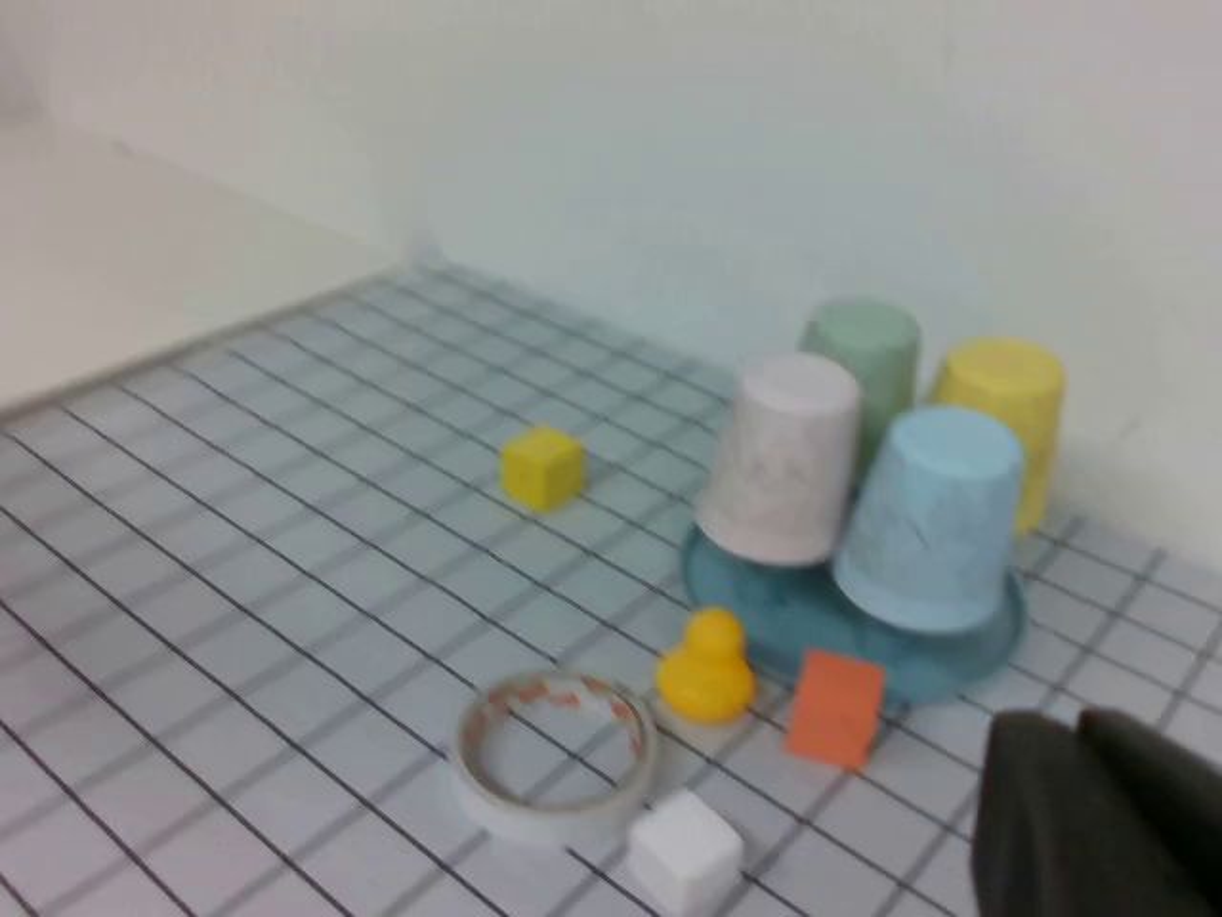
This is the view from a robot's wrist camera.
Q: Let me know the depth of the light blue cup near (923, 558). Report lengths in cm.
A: Around 48.4 cm.
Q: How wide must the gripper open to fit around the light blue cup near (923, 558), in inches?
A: Around 2.5 in, I'd say.
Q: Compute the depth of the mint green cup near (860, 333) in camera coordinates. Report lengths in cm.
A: The depth is 56.0 cm.
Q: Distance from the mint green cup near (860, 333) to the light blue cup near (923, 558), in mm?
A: Roughly 129 mm.
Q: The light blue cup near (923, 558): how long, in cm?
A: Maybe 9.7 cm.
